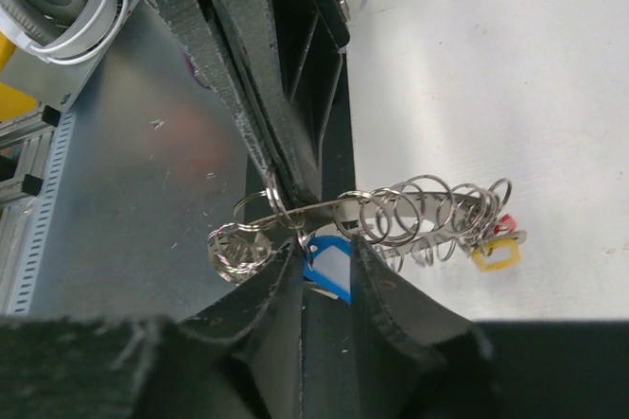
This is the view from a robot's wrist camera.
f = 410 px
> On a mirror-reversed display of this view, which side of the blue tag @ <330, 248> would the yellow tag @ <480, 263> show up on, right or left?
Left
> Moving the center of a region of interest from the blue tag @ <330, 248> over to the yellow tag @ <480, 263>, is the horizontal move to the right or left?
Right
